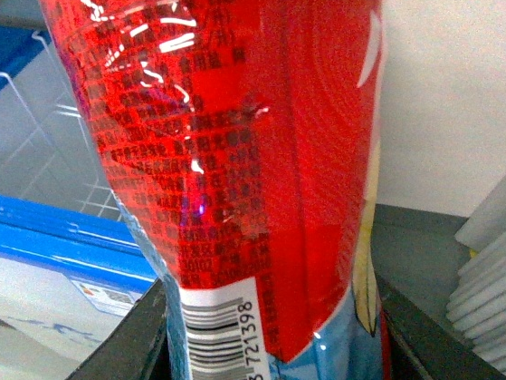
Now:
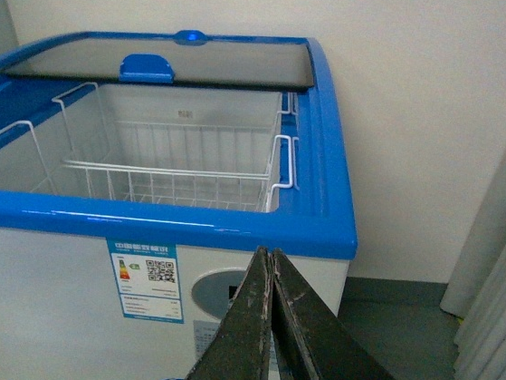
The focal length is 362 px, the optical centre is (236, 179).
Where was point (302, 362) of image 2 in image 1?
on the gripper
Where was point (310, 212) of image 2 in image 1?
hidden
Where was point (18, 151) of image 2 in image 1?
[0, 108]
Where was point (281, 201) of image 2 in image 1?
hidden
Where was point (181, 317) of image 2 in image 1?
hidden
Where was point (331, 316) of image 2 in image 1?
on the gripper
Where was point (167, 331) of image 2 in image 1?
hidden
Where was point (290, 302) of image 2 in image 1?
on the gripper
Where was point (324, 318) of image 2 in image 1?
on the gripper
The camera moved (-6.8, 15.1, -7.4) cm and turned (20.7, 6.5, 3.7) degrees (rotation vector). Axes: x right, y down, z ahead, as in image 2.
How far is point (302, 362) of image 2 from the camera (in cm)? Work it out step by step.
Match in image 1: it moves with the camera, so can't triangulate
Depth ≈ 6.7 cm
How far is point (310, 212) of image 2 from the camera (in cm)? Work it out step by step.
Match in image 1: hidden, so can't triangulate
Depth ≈ 34.5 cm
